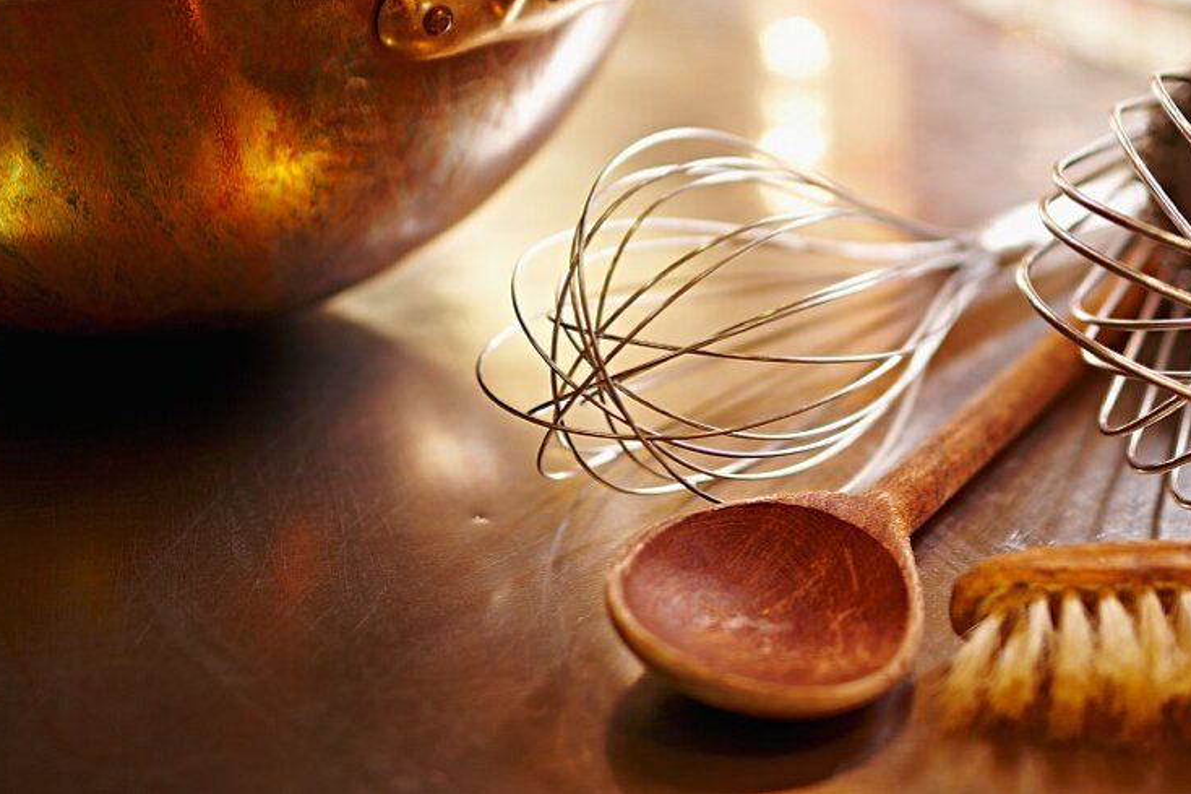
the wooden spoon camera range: 22.9 inches.
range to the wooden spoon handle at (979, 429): 26.0 inches.
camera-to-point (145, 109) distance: 24.0 inches.
